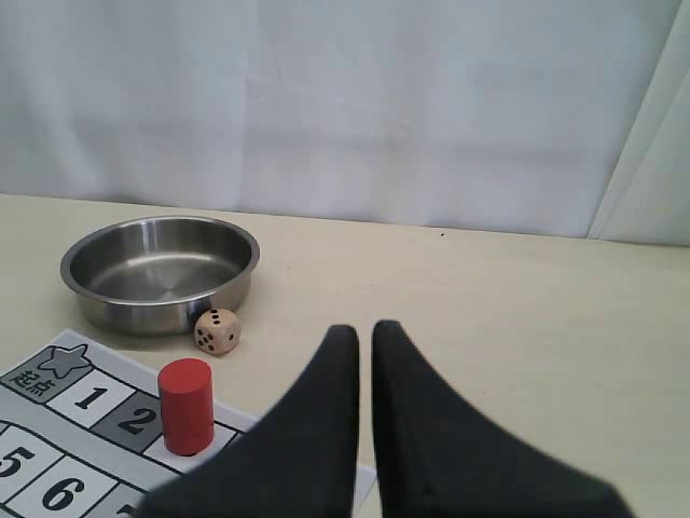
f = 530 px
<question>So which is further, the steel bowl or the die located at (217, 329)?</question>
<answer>The steel bowl</answer>
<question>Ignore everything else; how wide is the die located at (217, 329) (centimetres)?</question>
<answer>~3.8 cm</answer>
